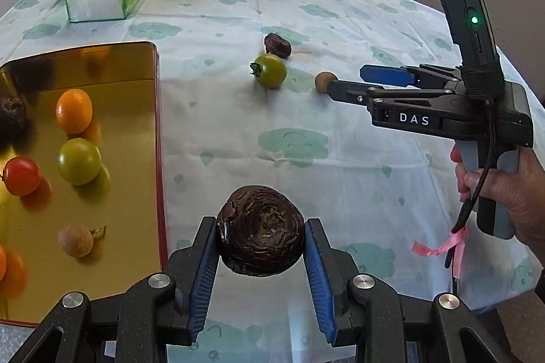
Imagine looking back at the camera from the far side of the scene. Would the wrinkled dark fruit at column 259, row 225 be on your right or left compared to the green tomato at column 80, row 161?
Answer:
left
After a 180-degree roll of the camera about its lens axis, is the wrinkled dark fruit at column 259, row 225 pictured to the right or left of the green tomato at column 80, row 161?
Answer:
left
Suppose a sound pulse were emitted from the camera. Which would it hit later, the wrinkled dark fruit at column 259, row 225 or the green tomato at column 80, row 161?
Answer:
the green tomato
